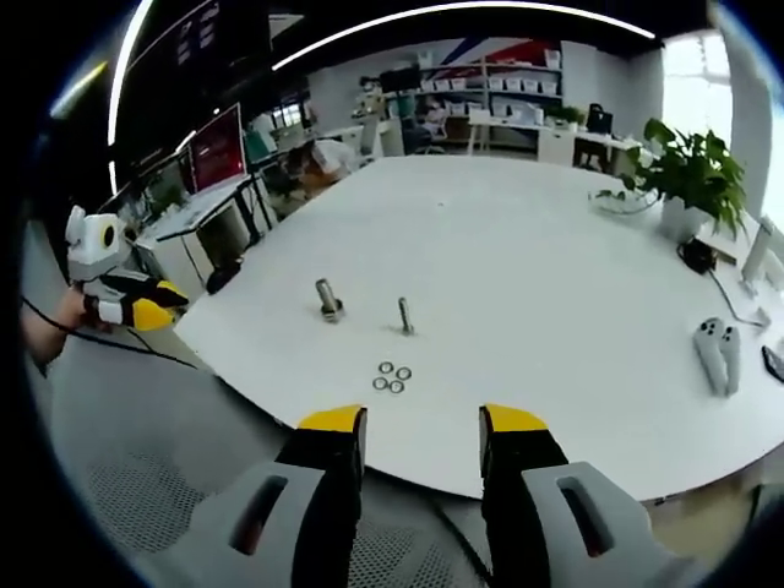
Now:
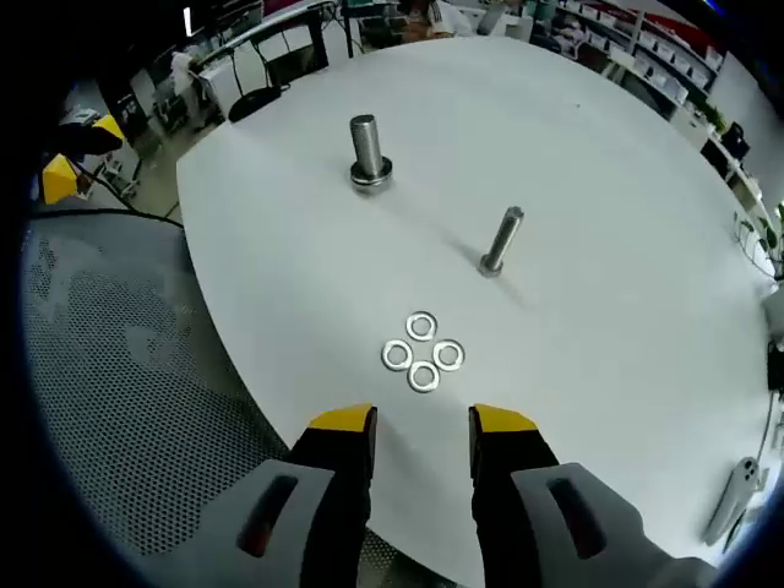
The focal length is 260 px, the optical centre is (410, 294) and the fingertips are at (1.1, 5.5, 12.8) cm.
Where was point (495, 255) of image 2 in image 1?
[407, 325]
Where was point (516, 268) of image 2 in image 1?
[422, 326]
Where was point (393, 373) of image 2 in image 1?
[381, 390]
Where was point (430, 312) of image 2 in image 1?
[388, 361]
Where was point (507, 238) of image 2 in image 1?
[406, 314]
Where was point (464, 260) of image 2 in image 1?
[393, 333]
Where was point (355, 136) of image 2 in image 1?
[320, 292]
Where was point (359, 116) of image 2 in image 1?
[319, 280]
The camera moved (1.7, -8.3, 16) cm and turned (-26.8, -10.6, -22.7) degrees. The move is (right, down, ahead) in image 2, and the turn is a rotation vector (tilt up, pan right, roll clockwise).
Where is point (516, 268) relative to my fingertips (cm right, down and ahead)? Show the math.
Same point in image 1: (422, 326)
Lens distortion: small
Without the rotation = (422, 326) rotated by (26.8, 10.6, 22.7) degrees = (484, 216)
Parallax in y = 216 - 268 = -52 px
Pixels from centre = 216 - 294 = -78 px
Depth = (focal length × move down - pixels from centre × move ahead) / parallax = (260 × (-8.3) - (-78) × 16) / (-52) = (-2158 - (-1248)) / (-52) = -910 / (-52) = 17.5 cm
Right of the camera ≈ 7.5 cm
Down from the camera ≈ -1.8 cm
From the fingertips = (right, down, depth) - fingertips = (7.5, -1.8, 17.5) - (1.1, 5.5, 12.8) = (6.4, -7.3, 4.7) cm
Between the fingers? no
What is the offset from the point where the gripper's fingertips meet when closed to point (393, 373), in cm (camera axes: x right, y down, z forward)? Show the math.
Same point in image 1: (381, 390)
Lens distortion: small
Without the rotation = (381, 390) rotated by (26.8, 10.6, 22.7) degrees = (420, 259)
Parallax in y = 259 - 373 = -114 px
Pixels from centre = 259 - 294 = -35 px
Depth = (focal length × move down - pixels from centre × move ahead) / parallax = (260 × (-8.3) - (-35) × 16) / (-114) = (-2158 - (-560)) / (-114) = -1598 / (-114) = 14.0 cm
Right of the camera ≈ -1.0 cm
Down from the camera ≈ 4.4 cm
From the fingertips = (right, down, depth) - fingertips = (-1.0, 4.4, 14.0) - (1.1, 5.5, 12.8) = (-2.1, -1.1, 1.2) cm
Between the fingers? maybe
